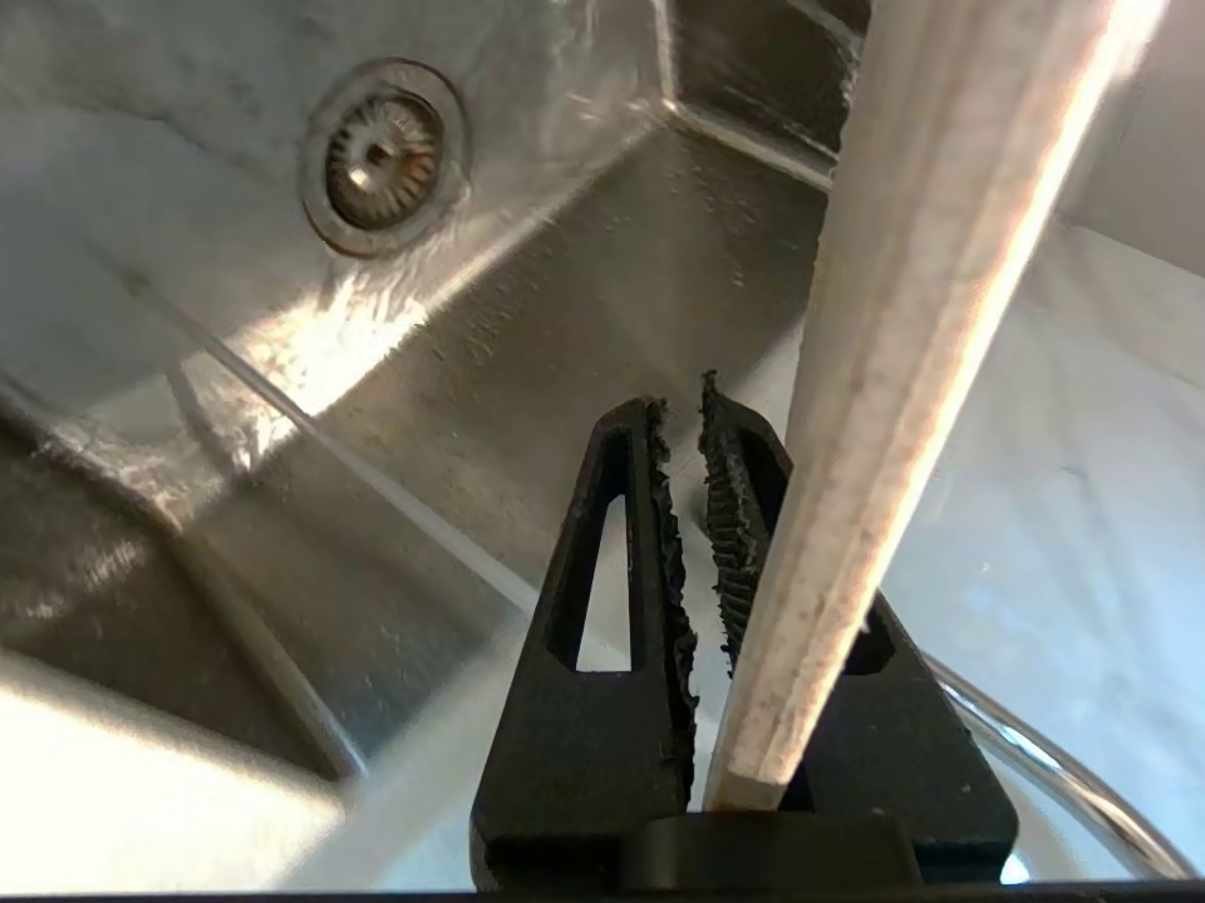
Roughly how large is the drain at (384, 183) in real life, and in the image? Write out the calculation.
True span ≈ 11.2 cm
Edges: (384, 60), (384, 253)
Span in pixels = 253 − 60 = 193 px
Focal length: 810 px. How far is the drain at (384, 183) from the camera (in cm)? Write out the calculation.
Depth = focal length × true span / span in pixels = 810 × 11.2 / 193 = 47.0 cm
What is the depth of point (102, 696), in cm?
25.4
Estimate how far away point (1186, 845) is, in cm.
42.8
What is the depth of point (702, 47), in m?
0.565
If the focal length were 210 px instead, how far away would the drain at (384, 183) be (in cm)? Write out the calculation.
Depth = focal length × true span / span in pixels = 210 × 11.2 / 193 = 12.2 cm
